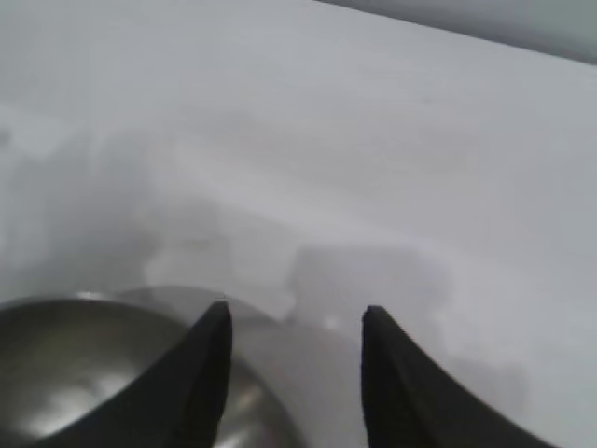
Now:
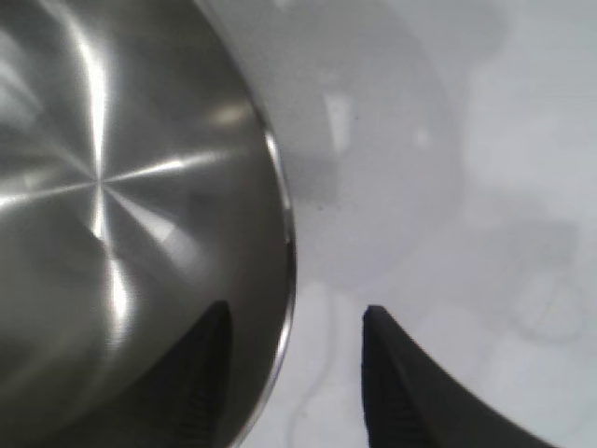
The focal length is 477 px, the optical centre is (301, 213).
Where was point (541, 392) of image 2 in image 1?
out of view
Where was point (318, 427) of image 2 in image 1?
out of view
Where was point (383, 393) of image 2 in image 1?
on the gripper
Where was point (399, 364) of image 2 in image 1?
on the gripper
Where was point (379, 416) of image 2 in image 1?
on the gripper
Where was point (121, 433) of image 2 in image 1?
on the gripper
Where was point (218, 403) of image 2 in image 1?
on the gripper
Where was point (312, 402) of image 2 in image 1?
out of view
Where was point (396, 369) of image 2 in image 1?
on the gripper
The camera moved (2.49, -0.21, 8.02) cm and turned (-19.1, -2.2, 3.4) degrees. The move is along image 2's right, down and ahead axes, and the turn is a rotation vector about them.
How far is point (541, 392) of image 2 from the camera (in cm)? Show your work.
Same point in image 1: out of view, so can't triangulate
Depth by eye ~ 16.5 cm
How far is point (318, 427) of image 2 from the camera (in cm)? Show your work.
Same point in image 1: out of view, so can't triangulate
Depth by eye ~ 18.3 cm
